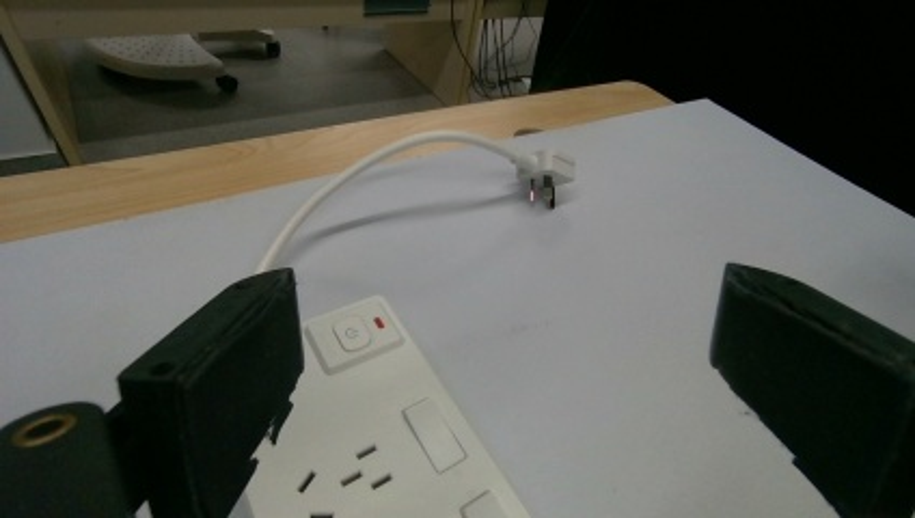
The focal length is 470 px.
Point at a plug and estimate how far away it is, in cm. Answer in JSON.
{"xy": [547, 167], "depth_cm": 33.0}
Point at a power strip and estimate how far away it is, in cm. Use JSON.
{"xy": [378, 454], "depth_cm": 17.9}
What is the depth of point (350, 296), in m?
0.263
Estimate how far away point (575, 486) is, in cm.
20.7
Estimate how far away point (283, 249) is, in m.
0.263
